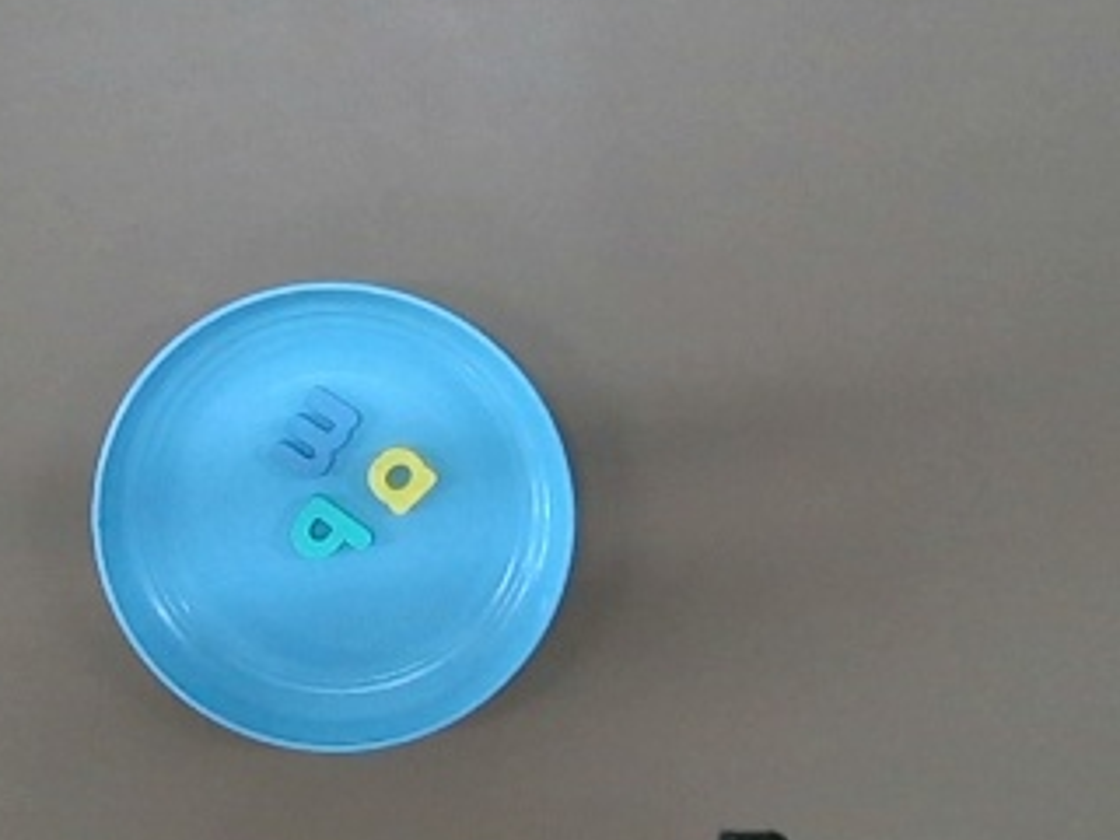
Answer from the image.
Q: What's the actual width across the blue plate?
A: around 19.6 cm
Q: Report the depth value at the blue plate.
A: around 57.7 cm
